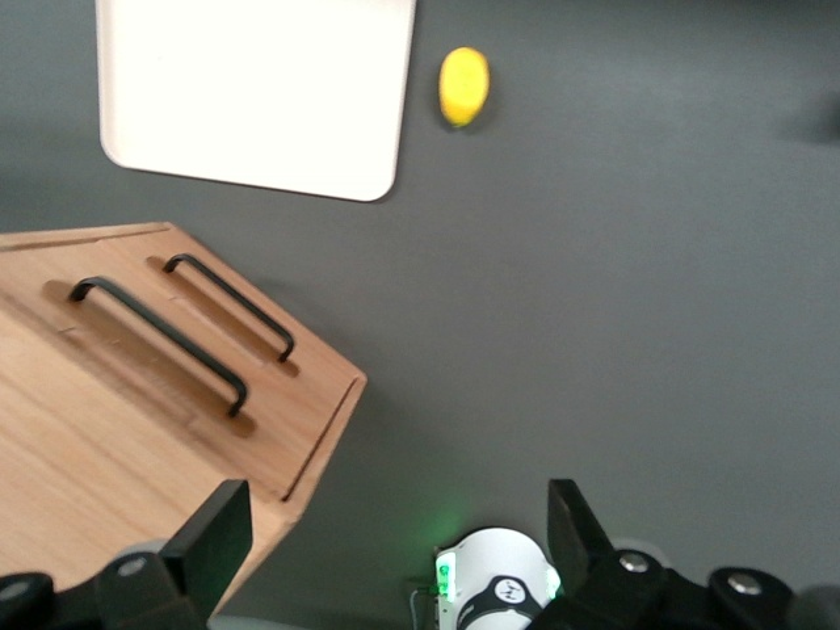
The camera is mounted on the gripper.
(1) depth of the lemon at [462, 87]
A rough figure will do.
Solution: ~575 millimeters.
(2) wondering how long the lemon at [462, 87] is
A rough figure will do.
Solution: ~87 millimeters.
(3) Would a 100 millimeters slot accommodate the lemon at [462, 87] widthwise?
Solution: Yes.
